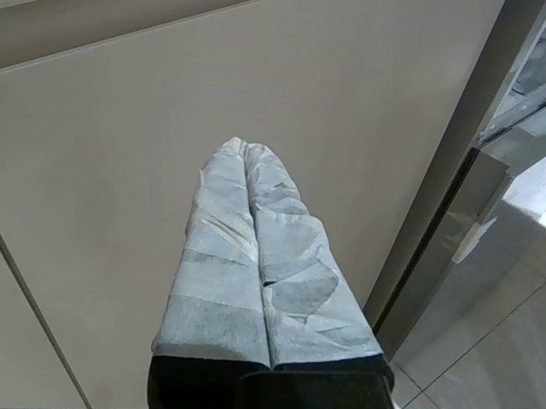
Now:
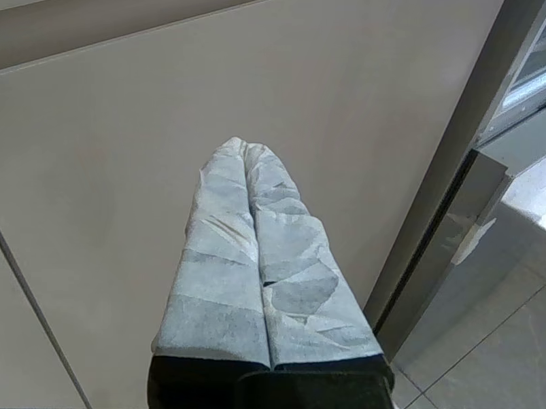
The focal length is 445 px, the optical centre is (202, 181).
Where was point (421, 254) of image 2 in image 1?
[422, 252]
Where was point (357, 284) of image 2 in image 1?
[357, 283]
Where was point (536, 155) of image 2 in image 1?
[537, 153]
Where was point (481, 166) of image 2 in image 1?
[481, 165]
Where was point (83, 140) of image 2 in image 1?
[83, 140]
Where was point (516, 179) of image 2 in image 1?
[517, 178]
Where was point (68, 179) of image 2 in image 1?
[67, 179]
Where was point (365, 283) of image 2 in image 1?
[365, 281]
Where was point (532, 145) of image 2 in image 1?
[533, 143]
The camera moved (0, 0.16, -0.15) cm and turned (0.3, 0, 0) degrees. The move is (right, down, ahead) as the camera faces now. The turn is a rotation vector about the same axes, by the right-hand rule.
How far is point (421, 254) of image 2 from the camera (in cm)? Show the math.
In image 1: (422, 252)
Lens distortion: small
With the camera's turn undone = (422, 252) rotated by (-0.3, 0, 0) degrees = (422, 254)
Shift in x = 422 − 421 = 1 px, too small to triangulate
Depth ≈ 73.9 cm
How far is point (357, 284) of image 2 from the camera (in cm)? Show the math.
In image 1: (357, 283)
Lens distortion: small
With the camera's turn undone = (357, 283) rotated by (-0.3, 0, 0) degrees = (357, 285)
Shift in y = 285 − 284 = 1 px, too small to triangulate
Depth ≈ 75.3 cm
